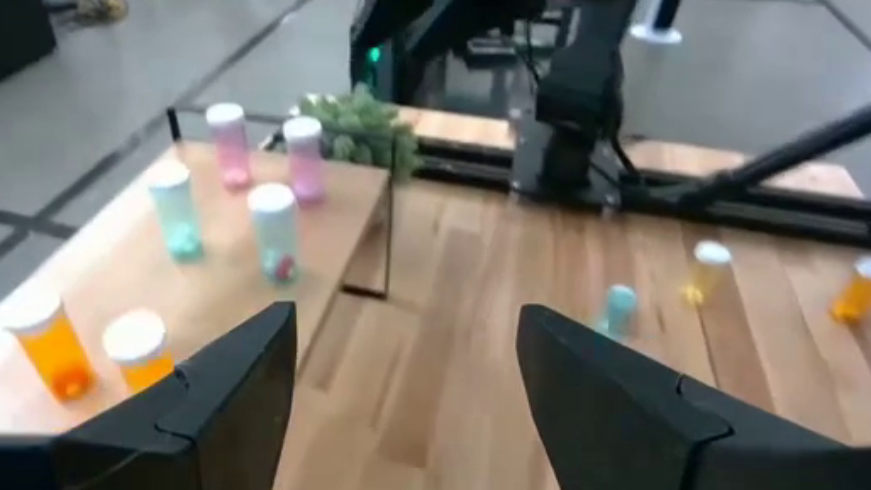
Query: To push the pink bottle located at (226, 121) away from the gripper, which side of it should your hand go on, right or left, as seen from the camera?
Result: right
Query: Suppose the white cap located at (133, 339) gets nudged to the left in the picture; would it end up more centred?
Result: no
